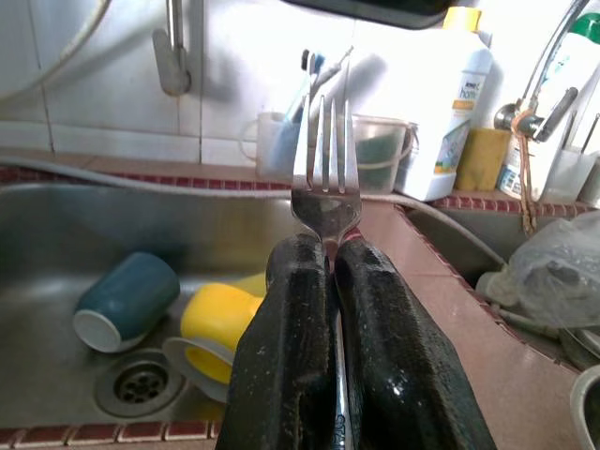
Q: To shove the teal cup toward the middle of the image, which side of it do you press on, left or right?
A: Left
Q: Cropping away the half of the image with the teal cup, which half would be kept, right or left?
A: Right
